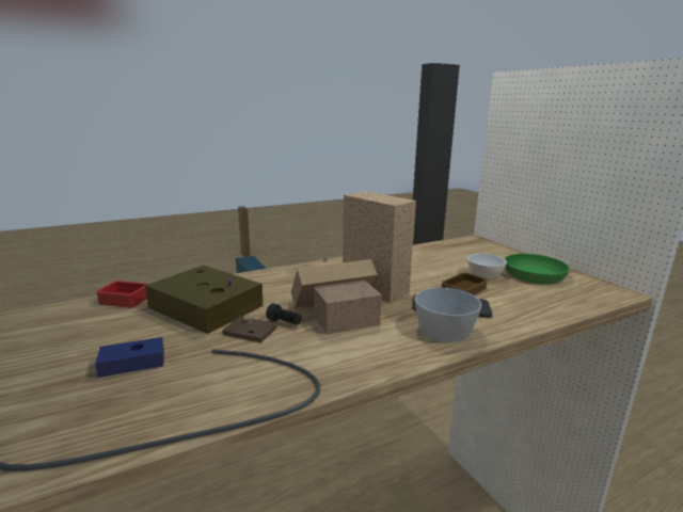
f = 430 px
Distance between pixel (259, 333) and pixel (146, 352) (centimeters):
17
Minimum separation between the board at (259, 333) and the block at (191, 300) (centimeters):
1
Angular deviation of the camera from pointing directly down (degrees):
71
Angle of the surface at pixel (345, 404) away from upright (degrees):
1
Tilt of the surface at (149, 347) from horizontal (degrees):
0
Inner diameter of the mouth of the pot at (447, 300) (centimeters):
11
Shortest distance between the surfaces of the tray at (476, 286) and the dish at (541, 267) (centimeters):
9
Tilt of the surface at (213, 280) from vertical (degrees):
89
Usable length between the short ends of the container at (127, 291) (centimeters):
7
